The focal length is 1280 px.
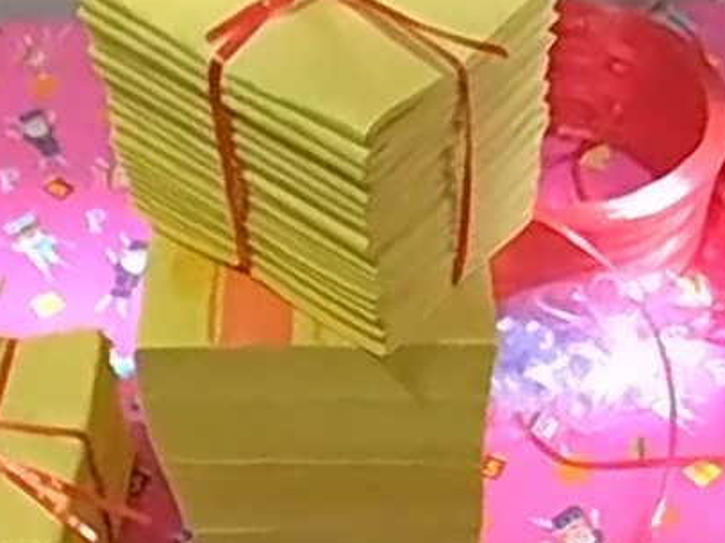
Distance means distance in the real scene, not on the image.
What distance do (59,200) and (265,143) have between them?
57.3cm

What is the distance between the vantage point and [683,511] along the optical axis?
0.84m

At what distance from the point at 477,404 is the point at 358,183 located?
156 mm

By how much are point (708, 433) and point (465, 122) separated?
46.3 centimetres

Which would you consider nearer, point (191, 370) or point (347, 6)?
point (347, 6)

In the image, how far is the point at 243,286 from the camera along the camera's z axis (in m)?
0.59

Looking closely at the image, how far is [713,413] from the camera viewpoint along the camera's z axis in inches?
35.23

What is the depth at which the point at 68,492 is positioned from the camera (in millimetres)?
707

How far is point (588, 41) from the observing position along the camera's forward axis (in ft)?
3.30

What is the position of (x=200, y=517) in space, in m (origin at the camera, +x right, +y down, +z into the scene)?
(-0.084, 0.128, 0.656)

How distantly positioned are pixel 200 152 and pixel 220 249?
2.31 inches

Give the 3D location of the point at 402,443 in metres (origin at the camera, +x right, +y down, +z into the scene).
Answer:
(0.019, 0.082, 0.608)

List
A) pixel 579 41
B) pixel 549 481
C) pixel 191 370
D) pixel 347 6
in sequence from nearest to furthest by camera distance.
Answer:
pixel 347 6, pixel 191 370, pixel 549 481, pixel 579 41

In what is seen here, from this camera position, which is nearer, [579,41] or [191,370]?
[191,370]

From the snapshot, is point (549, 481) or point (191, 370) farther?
point (549, 481)

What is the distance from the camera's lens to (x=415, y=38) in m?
0.49

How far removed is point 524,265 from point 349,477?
0.29 meters

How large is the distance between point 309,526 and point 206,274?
0.505 ft

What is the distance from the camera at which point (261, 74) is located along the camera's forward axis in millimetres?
484

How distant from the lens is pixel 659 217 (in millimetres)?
889

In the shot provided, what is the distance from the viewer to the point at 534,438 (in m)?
0.88

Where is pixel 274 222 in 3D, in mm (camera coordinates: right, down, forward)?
(-37, -20, 543)

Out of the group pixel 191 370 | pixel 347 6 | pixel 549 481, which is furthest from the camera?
pixel 549 481
